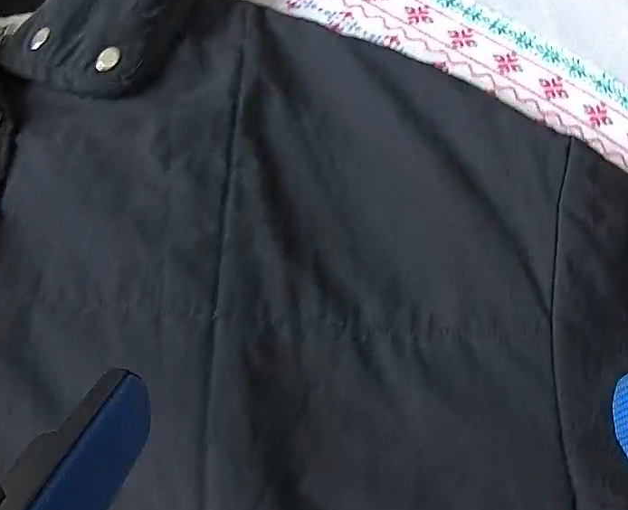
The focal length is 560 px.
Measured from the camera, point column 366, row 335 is 0.175 m away.
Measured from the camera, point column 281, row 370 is 0.172 m away.
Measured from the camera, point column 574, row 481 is 0.159 m away.
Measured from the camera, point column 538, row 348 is 0.174 m away.
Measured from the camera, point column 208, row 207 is 0.191 m away.
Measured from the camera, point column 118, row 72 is 0.212 m away.
